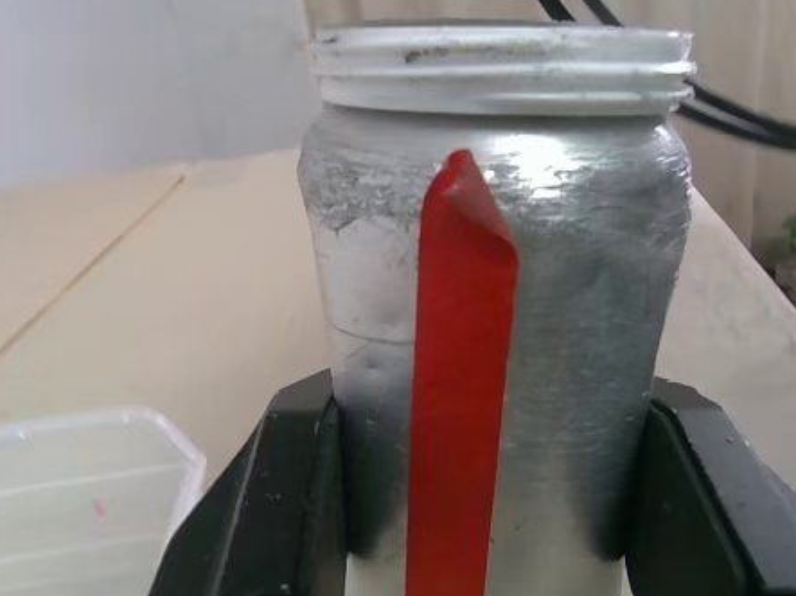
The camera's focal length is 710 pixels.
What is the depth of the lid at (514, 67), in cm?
6.9
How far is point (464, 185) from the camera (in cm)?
6.4
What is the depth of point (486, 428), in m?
0.070
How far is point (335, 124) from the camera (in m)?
0.074
